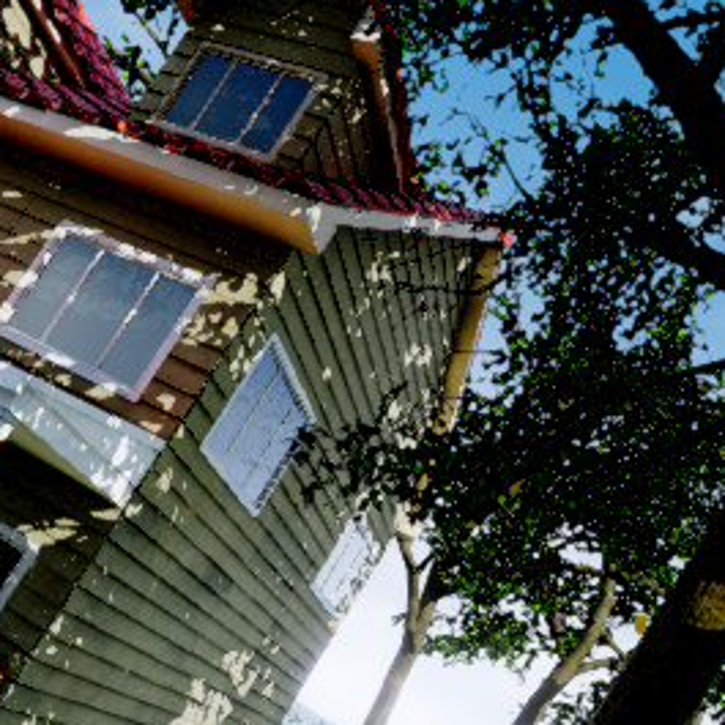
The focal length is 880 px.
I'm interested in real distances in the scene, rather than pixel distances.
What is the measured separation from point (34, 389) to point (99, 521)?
190cm

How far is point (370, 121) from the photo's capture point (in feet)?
33.0

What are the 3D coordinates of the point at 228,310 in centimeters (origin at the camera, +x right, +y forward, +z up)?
(-128, 837, 45)

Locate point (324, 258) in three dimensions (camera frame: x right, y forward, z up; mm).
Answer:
(-434, 9178, 966)

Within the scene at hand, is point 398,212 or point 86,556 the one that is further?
point 398,212

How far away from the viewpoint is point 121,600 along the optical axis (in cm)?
799

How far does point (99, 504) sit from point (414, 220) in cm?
467

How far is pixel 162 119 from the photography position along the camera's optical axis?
9760 mm

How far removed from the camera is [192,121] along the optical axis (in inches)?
380

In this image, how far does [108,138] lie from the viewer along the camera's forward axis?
29.6 ft

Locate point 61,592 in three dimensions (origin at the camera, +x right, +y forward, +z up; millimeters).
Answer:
(-2649, 7215, -1988)

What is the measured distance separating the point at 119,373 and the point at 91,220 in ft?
6.07

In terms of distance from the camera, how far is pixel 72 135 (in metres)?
9.12

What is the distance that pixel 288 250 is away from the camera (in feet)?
28.2

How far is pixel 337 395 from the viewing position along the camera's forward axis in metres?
10.8

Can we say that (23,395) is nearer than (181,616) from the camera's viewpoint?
Yes

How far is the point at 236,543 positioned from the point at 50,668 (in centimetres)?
294

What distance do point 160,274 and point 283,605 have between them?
17.6 ft

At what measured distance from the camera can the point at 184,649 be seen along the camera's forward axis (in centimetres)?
964

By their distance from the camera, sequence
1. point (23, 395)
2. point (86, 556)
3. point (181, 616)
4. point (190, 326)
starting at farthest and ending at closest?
point (181, 616), point (190, 326), point (86, 556), point (23, 395)

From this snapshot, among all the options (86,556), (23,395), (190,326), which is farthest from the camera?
(190,326)

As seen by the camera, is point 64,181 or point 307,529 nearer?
point 64,181

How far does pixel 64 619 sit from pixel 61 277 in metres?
3.59
